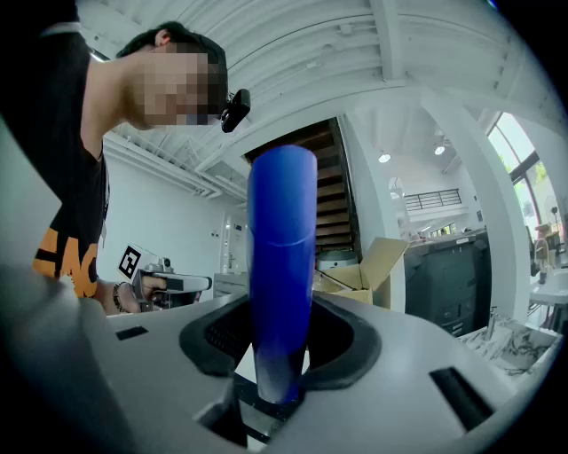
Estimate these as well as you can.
**Guess how far the spot at (193, 223) is from the lens. I need it in metres. No need to be exact. Leave out the unit.**
2.3

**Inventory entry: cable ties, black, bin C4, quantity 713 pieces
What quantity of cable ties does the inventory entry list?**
The entry lists 713 pieces.

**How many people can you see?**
There is one person in view.

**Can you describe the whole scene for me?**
A wide-angle view shows a bright room with white walls and a white beamed ceiling, with an upright blue cylinder in the middle between the dark gripper fingers. A person in a black shirt with orange lettering is on the left, near a device with a black-and-white square marker. An open cardboard box, a dark cabinet and a marble-patterned surface are visible towards the right.

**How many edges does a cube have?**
Twelve edges

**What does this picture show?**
A tall blue cylindrical object stands upright between dark gripper fingers, with a person in a black shirt on the left and a bright white room behind.

**quick check: the blue bottle seen at (283, 267) or the spot at (309, 137) closer to cam?**
blue bottle seen at (283, 267)

